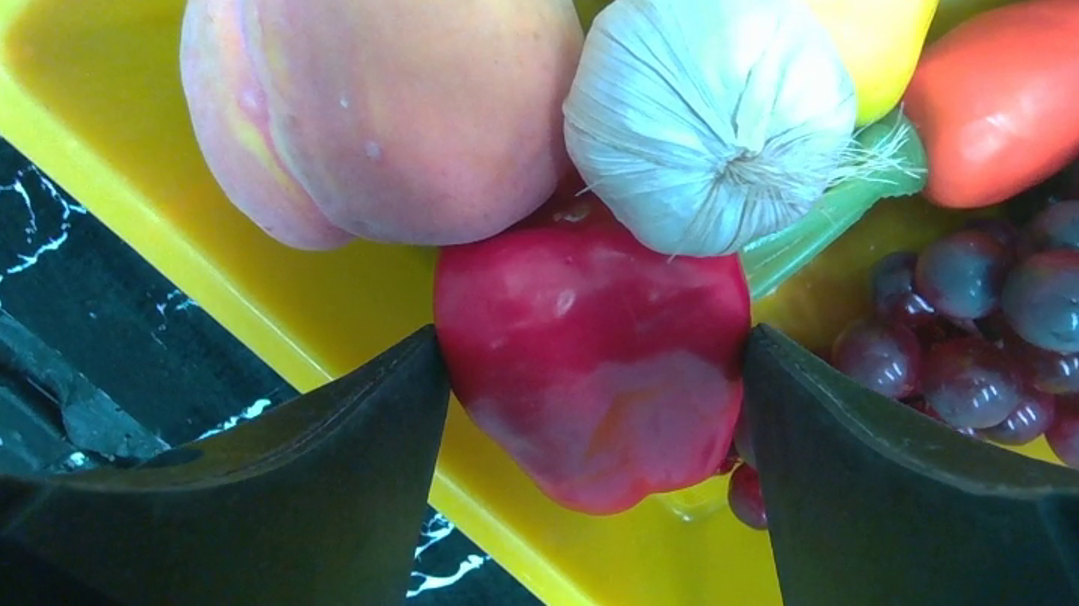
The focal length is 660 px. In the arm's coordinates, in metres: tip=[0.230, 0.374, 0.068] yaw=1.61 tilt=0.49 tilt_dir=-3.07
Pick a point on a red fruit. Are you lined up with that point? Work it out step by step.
Red fruit: pixel (598, 348)
Where the gripper would land: (568, 328)
Gap right in the picture ≈ 0.007 m
Gap up in the picture ≈ 0.009 m, after correcting for the viewing angle (in raw pixels, the point is below the landing spot)
Picture right, in the arm's axes = (cos(yaw), sin(yaw)) = (cos(1.61), sin(1.61)) = (-0.039, 0.999)
Picture up, in the arm's axes = (-sin(yaw), cos(yaw)) = (-0.999, -0.039)
Move = gap right × picture right + gap up × picture up = 0.007 × (-0.039, 0.999) + 0.009 × (-0.999, -0.039) = (-0.009, 0.007) m
Target = tip + move = (0.230, 0.374) + (-0.009, 0.007) = (0.221, 0.381) m
Length of the move = √((-0.009)² + 0.007²) = 0.011 m
Lined up (within 0.02 m)? 0.011 < 0.02, so yes
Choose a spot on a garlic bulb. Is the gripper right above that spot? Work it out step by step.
Garlic bulb: pixel (708, 109)
Where the gripper would land: (568, 328)
Gap right in the picture ≈ 0.025 m
Gap up in the picture ≈ 0.055 m
Picture right, in the arm's axes = (cos(yaw), sin(yaw)) = (cos(1.61), sin(1.61)) = (-0.039, 0.999)
Picture up, in the arm's axes = (-sin(yaw), cos(yaw)) = (-0.999, -0.039)
Move = gap right × picture right + gap up × picture up = 0.025 × (-0.039, 0.999) + 0.055 × (-0.999, -0.039) = (-0.056, 0.023) m
Target = tip + move = (0.230, 0.374) + (-0.056, 0.023) = (0.174, 0.397) m
Length of the move = √((-0.056)² + 0.023²) = 0.061 m
Lined up (within 0.02 m)? 0.061 ≥ 0.02, so no
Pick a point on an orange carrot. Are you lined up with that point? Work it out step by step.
Orange carrot: pixel (1066, 64)
Where the gripper would land: (568, 328)
Gap right in the picture ≈ 0.106 m
Gap up in the picture ≈ 0.058 m
Picture right, in the arm's axes = (cos(yaw), sin(yaw)) = (cos(1.61), sin(1.61)) = (-0.039, 0.999)
Picture up, in the arm's axes = (-sin(yaw), cos(yaw)) = (-0.999, -0.039)
Move = gap right × picture right + gap up × picture up = 0.106 × (-0.039, 0.999) + 0.058 × (-0.999, -0.039) = (-0.062, 0.104) m
Target = tip + move = (0.230, 0.374) + (-0.062, 0.104) = (0.168, 0.478) m
Length of the move = √((-0.062)² + 0.104²) = 0.121 m
Lined up (within 0.02 m)? 0.121 ≥ 0.02, so no
